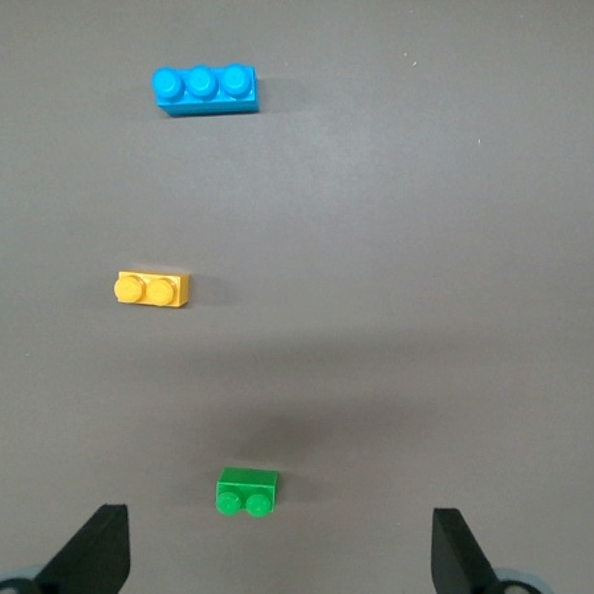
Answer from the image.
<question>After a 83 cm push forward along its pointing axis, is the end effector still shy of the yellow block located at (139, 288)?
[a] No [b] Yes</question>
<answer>a</answer>
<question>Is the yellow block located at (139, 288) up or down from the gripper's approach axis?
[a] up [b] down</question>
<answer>a</answer>
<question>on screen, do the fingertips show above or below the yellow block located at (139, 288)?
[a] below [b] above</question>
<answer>a</answer>
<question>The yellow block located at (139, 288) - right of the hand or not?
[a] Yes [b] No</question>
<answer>b</answer>
